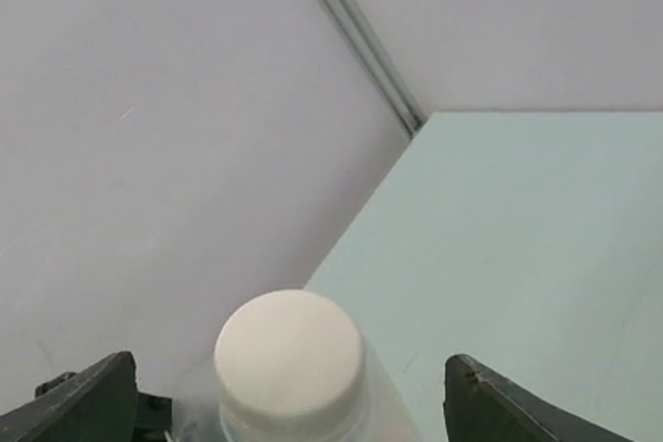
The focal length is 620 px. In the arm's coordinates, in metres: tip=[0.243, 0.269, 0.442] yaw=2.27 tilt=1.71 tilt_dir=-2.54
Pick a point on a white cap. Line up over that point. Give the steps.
White cap: at (291, 345)
Going straight down, the gripper lands at: (320, 398)
Gap right in the picture: about -0.003 m
Gap up in the picture: about 0.014 m
Picture right, in the arm's axes = (cos(yaw), sin(yaw)) = (cos(2.27), sin(2.27)) = (-0.644, 0.765)
Picture up, in the arm's axes = (-sin(yaw), cos(yaw)) = (-0.765, -0.644)
Move = gap right * picture right + gap up * picture up = -0.003 * (-0.644, 0.765) + 0.014 * (-0.765, -0.644) = (-0.009, -0.011) m
Target = tip + move = (0.243, 0.269) + (-0.009, -0.011) = (0.234, 0.258) m
Distance to move = sqrt((-0.009)^2 + (-0.011)^2) = 0.014 m
Lined up to begin with (within 0.02 m)? 0.014 < 0.02, so yes
